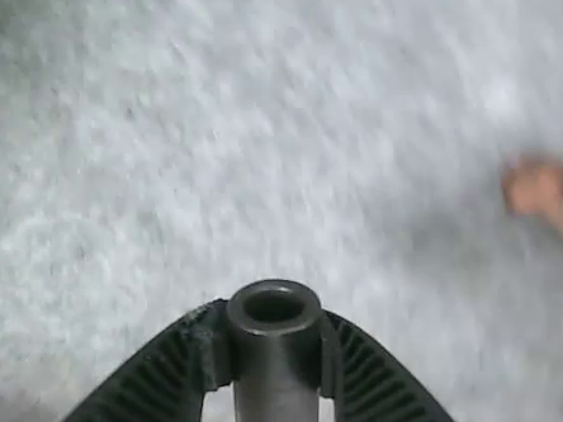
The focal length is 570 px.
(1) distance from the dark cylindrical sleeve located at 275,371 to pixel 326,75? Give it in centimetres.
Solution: 9.4 centimetres
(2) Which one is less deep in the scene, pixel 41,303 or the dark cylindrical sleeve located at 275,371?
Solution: the dark cylindrical sleeve located at 275,371
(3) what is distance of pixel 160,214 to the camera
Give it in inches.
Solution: 7.7 inches
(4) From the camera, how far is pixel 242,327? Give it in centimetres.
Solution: 11.8 centimetres
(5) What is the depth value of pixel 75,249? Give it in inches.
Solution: 7.9 inches
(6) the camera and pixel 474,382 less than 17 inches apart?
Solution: yes
